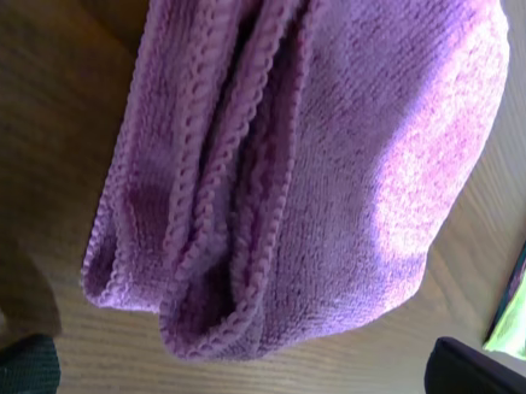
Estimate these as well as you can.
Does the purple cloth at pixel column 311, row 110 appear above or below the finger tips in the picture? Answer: above
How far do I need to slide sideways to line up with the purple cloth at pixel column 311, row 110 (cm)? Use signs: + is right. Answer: 1.8
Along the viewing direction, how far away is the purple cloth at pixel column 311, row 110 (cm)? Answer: 8.9
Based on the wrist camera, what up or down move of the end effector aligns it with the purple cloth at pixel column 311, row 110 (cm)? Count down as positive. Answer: -5.5
